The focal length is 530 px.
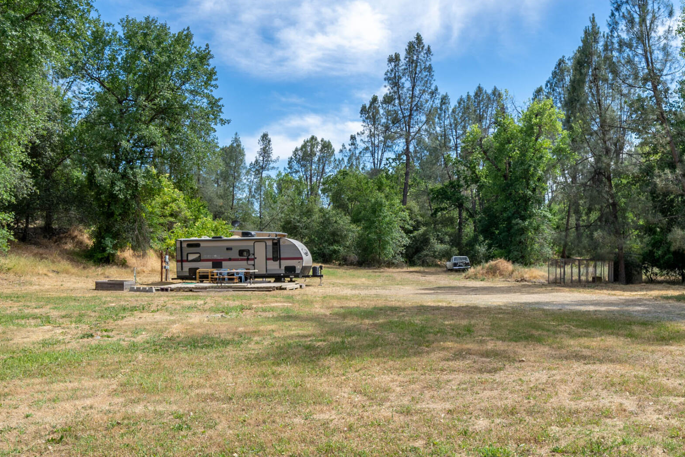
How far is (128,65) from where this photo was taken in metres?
35.3

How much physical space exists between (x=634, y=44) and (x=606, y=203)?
28.2 feet

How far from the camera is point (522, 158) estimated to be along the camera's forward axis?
38459 mm

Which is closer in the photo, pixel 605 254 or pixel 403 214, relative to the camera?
pixel 605 254

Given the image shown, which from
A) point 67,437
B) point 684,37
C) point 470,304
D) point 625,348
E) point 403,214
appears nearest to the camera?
point 67,437

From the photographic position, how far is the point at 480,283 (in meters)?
30.4

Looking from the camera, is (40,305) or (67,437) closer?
(67,437)

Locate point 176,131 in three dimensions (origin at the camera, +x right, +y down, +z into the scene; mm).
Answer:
(-9470, -5837, 35363)

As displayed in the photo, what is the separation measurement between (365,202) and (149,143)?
73.6 feet

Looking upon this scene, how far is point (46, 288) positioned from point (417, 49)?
4376 cm

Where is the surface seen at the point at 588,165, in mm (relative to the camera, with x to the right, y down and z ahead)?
(14397, -3646, 28682)

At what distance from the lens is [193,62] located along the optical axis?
117 feet

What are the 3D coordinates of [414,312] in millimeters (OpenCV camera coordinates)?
(2134, 2364, 14685)

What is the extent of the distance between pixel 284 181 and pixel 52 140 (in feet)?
110

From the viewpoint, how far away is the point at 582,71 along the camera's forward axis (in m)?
30.9

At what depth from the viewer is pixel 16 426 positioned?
610 centimetres

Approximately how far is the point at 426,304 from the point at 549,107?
89.6 ft

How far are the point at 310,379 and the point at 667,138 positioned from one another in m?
25.0

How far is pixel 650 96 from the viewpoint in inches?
1012

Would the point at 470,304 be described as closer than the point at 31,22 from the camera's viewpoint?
Yes

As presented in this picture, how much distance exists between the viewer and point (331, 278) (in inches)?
1358

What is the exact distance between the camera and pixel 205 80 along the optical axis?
36274mm

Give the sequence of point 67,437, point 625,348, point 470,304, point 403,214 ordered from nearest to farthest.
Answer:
point 67,437, point 625,348, point 470,304, point 403,214
